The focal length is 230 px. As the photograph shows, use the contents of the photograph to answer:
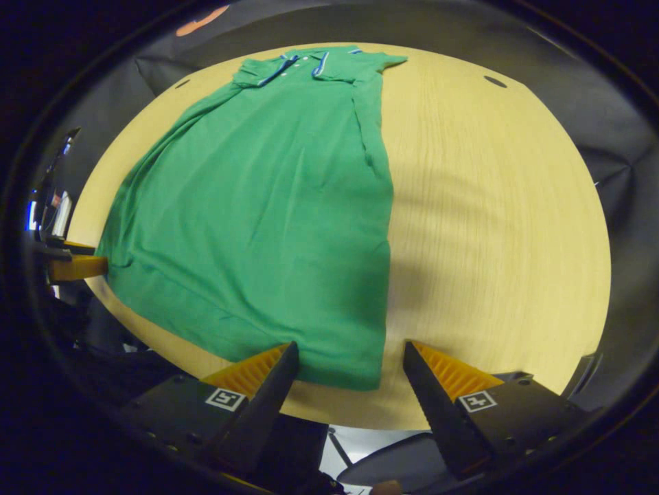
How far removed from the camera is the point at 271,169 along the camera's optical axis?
17.0cm

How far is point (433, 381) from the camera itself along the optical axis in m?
0.08

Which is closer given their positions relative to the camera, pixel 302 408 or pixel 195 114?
pixel 302 408

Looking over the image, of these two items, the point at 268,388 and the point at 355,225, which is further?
the point at 355,225

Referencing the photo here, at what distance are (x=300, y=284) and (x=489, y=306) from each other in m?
0.14

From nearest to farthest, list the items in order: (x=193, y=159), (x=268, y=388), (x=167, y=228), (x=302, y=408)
(x=268, y=388) < (x=302, y=408) < (x=167, y=228) < (x=193, y=159)

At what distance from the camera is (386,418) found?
11.0cm

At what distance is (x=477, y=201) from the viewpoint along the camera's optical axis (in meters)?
0.15

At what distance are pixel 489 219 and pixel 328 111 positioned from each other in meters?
0.20

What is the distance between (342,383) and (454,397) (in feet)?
0.26

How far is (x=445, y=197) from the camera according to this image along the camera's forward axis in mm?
152

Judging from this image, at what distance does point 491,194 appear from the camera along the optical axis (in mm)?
149

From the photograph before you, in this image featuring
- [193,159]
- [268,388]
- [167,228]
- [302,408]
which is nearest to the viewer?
[268,388]

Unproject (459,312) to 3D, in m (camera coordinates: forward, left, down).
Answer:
(0.127, -0.089, 0.051)

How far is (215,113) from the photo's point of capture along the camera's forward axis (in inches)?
8.45

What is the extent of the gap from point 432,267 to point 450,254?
0.02 m

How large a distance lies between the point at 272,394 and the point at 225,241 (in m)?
0.12

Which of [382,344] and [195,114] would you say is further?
[195,114]

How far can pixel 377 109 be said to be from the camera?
18.8 centimetres

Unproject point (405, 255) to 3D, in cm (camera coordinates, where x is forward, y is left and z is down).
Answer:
(14.3, -5.2, 0.6)

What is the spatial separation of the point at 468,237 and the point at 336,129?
0.16 m

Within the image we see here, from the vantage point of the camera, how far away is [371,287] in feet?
0.45

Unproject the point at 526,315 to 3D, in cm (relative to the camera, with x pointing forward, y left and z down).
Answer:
(11.5, -15.7, 6.3)
